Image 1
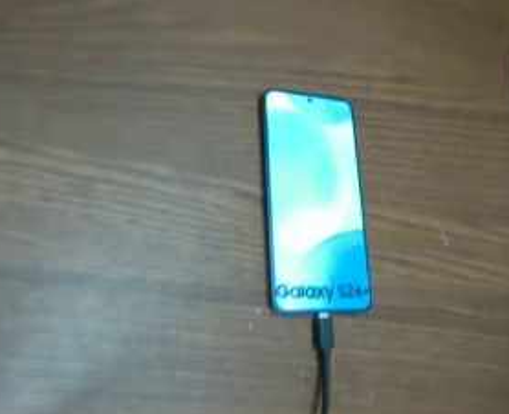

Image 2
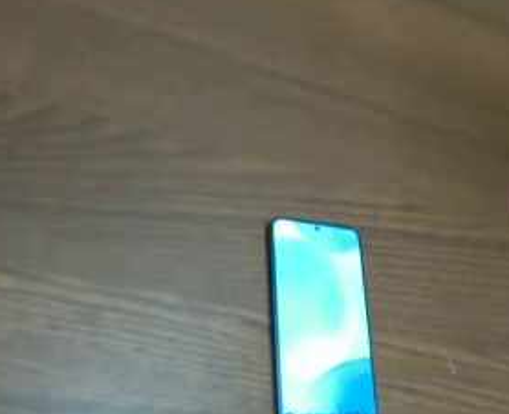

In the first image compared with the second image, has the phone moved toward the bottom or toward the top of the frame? toward the top
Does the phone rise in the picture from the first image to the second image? no
